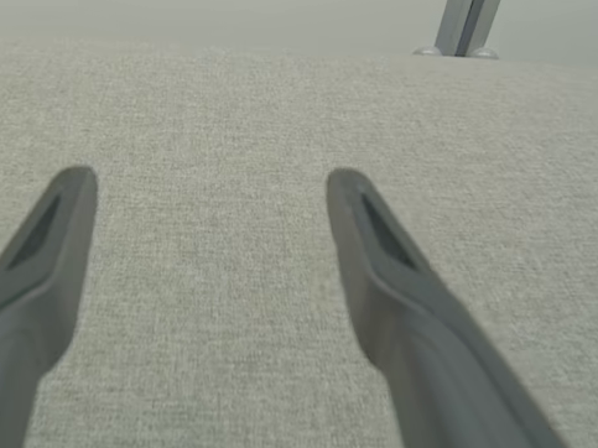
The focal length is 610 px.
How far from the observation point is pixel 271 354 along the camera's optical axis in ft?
0.667

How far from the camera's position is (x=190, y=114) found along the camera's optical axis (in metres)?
0.310

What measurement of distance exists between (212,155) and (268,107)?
2.25 inches

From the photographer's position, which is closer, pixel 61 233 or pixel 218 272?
pixel 61 233

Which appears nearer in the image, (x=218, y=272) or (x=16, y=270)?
(x=16, y=270)

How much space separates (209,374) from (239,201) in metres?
0.084

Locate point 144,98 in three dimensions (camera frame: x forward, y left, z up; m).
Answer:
(0.319, 0.084, 0.068)

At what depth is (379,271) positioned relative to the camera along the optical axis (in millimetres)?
83

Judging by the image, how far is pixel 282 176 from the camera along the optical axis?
0.275 metres

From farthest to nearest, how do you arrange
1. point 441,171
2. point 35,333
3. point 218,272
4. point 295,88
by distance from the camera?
point 295,88
point 441,171
point 218,272
point 35,333

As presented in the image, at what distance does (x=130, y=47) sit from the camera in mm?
381

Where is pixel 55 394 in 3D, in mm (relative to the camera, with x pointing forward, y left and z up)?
(182, 73, -51)

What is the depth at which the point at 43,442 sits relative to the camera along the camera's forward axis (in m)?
0.172

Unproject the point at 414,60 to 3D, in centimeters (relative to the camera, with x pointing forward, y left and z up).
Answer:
(41.9, -7.9, 11.4)

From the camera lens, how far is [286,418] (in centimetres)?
18.9

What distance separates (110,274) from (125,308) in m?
0.017

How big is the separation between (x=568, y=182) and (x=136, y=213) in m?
0.200

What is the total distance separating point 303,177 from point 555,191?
0.380 feet

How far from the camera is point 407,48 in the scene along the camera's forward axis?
0.711 m

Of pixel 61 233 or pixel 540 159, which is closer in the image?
pixel 61 233

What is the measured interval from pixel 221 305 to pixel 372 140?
0.429 ft

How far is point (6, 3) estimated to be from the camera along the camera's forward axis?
62.8 cm

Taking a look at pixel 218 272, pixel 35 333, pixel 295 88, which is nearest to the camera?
pixel 35 333
